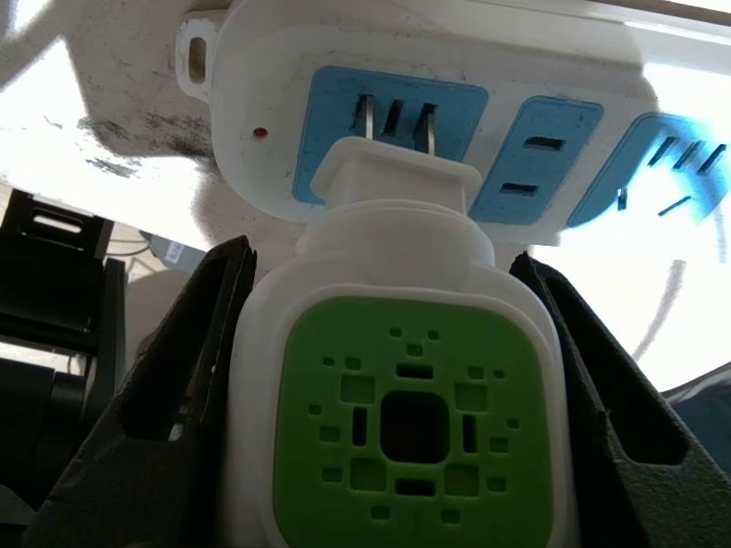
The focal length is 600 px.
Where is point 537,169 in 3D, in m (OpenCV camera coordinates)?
(0.037, -0.023, 0.134)

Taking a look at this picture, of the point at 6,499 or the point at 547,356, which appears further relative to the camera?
the point at 6,499

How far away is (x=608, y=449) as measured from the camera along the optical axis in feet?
0.267

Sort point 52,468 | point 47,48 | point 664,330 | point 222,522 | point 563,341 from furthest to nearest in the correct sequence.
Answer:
point 52,468
point 664,330
point 47,48
point 563,341
point 222,522

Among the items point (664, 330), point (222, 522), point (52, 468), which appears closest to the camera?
point (222, 522)

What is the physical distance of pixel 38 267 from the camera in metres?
0.591

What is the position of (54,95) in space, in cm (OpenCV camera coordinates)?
(-7.6, -4.3, 14.2)

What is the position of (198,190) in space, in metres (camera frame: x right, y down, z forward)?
(-0.048, -0.024, 0.170)

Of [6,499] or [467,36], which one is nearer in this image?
[467,36]

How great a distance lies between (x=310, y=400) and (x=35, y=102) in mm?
115

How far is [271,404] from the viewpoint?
77mm

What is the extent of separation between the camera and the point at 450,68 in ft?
0.373

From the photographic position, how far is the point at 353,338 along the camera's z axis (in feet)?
0.266

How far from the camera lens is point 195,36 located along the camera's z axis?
12.7 cm

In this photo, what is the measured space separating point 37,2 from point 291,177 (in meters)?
0.065

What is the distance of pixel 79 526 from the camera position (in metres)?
0.067

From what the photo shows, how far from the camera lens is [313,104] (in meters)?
0.116

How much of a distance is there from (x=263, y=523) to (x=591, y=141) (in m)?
0.102

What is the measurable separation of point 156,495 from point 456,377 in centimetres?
4.1

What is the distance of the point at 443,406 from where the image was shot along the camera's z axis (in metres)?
0.080

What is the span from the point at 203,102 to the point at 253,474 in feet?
0.332

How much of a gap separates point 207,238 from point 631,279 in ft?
0.492

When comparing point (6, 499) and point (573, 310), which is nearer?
point (573, 310)
